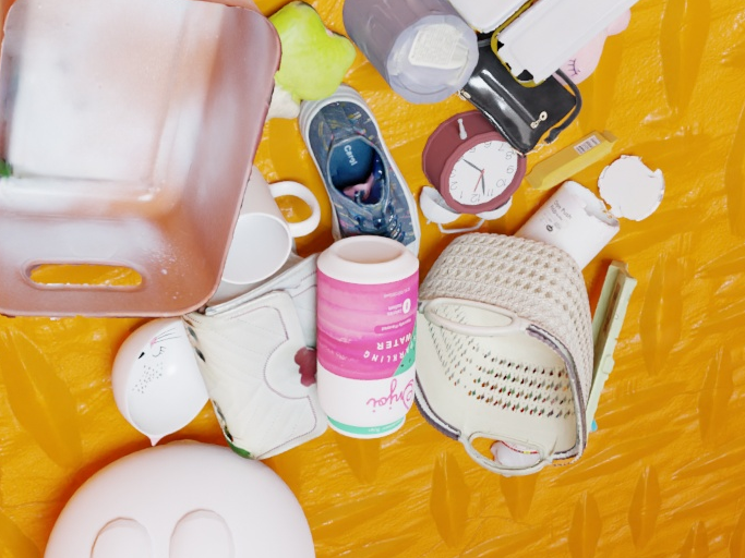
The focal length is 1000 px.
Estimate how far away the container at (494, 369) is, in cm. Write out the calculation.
Edges: (505, 234), (505, 474)
Real size ~ 23.8 cm
Size in the image = 474 - 234 = 240 px
Depth = focal length * real size / size in the image = 1000 * 23.8 / 240 = 99.2 cm
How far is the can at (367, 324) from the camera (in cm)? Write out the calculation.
Edges: (367, 235), (367, 439)
Real size ~ 18.1 cm
Size in the image = 439 - 235 = 204 px
Depth = focal length * real size / size in the image = 1000 * 18.1 / 204 = 88.7 cm
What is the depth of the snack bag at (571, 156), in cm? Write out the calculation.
Edges: (529, 185), (614, 136)
Real size ~ 10.0 cm
Size in the image = sqrt((614 - 529)**2 + (185 - 136)**2) = 98 px
Depth = focal length * real size / size in the image = 1000 * 10.0 / 98 = 102.0 cm
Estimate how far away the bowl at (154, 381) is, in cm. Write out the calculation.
Edges: (137, 327), (177, 431)
Real size ~ 10.5 cm
Size in the image = sqrt((177 - 137)**2 + (431 - 327)**2) = 111 px
Depth = focal length * real size / size in the image = 1000 * 10.5 / 111 = 94.6 cm
